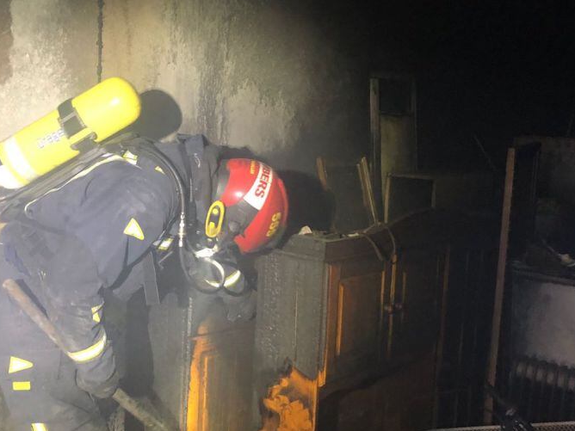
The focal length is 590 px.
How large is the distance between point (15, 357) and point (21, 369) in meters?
0.07

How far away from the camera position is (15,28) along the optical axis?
3.42 meters

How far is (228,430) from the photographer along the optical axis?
407cm

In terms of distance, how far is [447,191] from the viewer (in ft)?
15.6

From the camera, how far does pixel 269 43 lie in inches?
191

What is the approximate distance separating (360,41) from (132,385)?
3693 millimetres

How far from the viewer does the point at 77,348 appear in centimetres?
279

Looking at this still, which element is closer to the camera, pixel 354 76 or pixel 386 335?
pixel 386 335

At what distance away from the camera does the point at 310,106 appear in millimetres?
5296

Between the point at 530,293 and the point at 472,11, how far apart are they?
3.51 metres

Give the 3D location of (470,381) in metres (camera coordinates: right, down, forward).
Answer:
(1.43, 1.30, 4.94)

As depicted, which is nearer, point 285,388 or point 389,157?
point 285,388

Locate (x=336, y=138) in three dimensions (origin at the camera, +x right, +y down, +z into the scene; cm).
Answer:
(46, -73, 565)

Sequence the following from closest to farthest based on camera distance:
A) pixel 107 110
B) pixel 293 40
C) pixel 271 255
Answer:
pixel 107 110
pixel 271 255
pixel 293 40

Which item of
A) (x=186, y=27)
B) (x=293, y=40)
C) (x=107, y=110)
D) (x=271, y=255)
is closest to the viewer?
(x=107, y=110)

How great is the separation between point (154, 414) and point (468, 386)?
2481 millimetres

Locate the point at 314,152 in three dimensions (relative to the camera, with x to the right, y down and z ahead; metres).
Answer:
(0.24, -0.58, 5.44)

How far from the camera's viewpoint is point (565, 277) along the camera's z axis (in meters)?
4.85

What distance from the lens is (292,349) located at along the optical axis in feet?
11.5

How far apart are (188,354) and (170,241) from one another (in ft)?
3.06

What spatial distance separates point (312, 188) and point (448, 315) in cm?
146

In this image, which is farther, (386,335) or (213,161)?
(386,335)

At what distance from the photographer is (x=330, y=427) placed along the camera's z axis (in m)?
3.75
